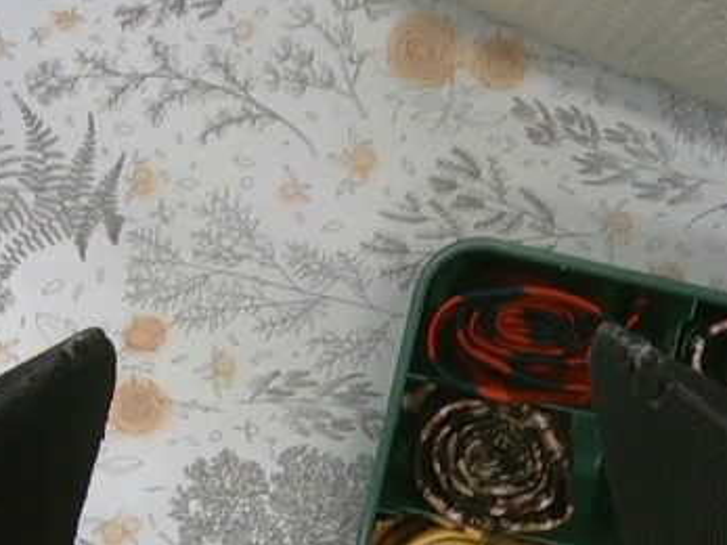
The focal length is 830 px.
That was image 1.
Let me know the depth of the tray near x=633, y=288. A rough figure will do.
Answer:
roughly 35 cm
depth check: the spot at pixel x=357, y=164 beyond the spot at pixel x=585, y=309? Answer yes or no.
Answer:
yes
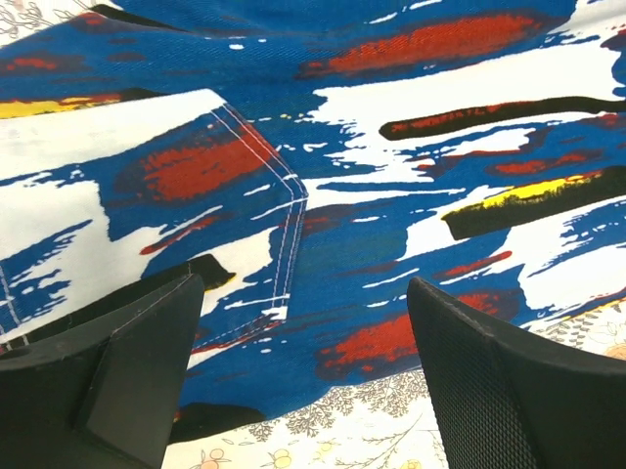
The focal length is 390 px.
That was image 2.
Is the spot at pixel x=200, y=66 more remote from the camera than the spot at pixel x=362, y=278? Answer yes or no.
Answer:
no
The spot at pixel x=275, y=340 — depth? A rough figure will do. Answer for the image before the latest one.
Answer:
roughly 43 cm
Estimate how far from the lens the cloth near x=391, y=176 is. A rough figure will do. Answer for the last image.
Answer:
roughly 21 cm
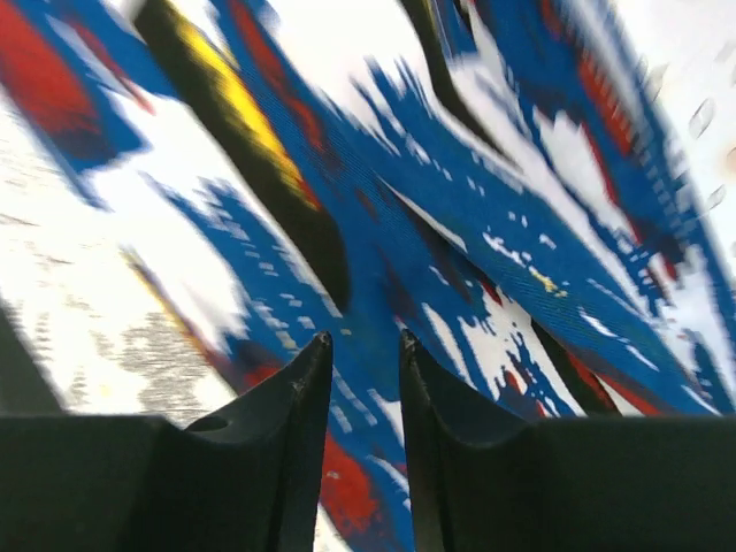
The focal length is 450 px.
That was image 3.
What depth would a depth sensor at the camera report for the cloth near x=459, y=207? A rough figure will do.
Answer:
roughly 16 cm
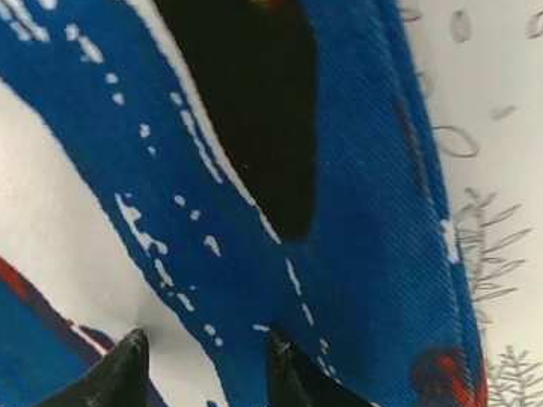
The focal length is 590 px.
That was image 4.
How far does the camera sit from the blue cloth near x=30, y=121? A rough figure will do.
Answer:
roughly 11 cm
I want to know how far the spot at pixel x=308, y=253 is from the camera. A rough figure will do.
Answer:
roughly 13 cm
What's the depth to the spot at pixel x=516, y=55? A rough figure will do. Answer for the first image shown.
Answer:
roughly 43 cm
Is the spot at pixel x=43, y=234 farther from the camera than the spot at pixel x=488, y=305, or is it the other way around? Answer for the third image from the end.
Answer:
the spot at pixel x=488, y=305
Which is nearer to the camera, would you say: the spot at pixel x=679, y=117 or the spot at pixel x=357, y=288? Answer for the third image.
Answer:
the spot at pixel x=679, y=117
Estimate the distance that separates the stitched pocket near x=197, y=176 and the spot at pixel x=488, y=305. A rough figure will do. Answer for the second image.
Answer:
roughly 19 cm
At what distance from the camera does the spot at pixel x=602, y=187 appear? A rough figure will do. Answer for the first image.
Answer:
roughly 43 cm
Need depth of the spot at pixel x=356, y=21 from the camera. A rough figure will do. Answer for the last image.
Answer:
roughly 10 cm
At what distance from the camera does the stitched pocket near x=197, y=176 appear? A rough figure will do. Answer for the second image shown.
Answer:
roughly 19 cm
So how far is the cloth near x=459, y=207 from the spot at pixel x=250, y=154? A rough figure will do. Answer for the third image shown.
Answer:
roughly 9 cm
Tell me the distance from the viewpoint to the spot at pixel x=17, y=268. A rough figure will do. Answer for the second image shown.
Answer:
roughly 18 cm
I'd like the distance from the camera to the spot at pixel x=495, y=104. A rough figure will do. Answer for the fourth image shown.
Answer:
roughly 11 cm
